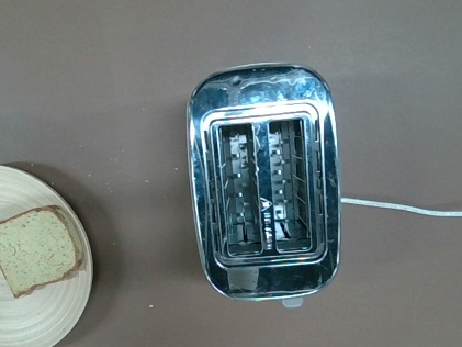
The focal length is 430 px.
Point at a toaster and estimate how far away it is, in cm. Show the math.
Position in the image: (266, 182)
Edges: (257, 64), (271, 299)
Apparent span = sqrt((271 - 257)^2 + (299 - 64)^2) = 235 px
Actual span ≈ 24.6 cm
Distance = focal length * actual span / apparent span = 430 * 24.6 / 235 = 45.0 cm
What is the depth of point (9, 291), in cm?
65.8
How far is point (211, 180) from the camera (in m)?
0.45
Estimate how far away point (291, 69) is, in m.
0.42
